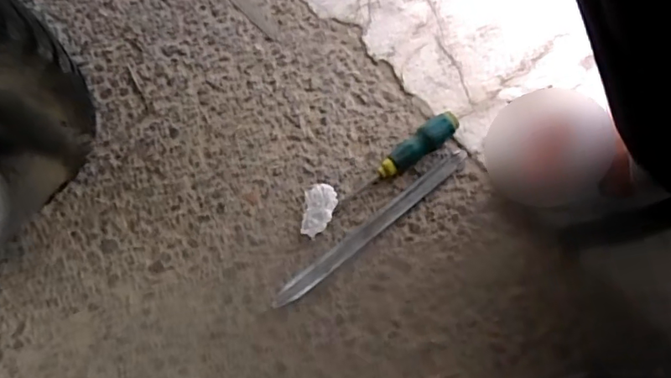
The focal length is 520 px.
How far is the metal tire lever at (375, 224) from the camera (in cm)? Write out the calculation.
Edges: (275, 306), (465, 153)
Real span parallel to the image plane ≈ 26.8 cm
Apparent span = sqrt((465 - 275)^2 + (306 - 153)^2) = 244 px
Distance from the camera = focal length * real span / apparent span = 520 * 26.8 / 244 = 57.1 cm
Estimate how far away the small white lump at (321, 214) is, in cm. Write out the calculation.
Edges: (320, 183), (313, 238)
Real span parallel to the image plane ≈ 6.2 cm
Apparent span = sqrt((320 - 313)^2 + (238 - 183)^2) = 55 px
Distance from the camera = focal length * real span / apparent span = 520 * 6.2 / 55 = 58.6 cm
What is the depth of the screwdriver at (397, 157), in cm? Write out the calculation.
Edges: (342, 206), (454, 115)
Real span parallel to the image plane ≈ 15.9 cm
Apparent span = sqrt((454 - 342)^2 + (206 - 115)^2) = 144 px
Distance from the camera = focal length * real span / apparent span = 520 * 15.9 / 144 = 57.4 cm
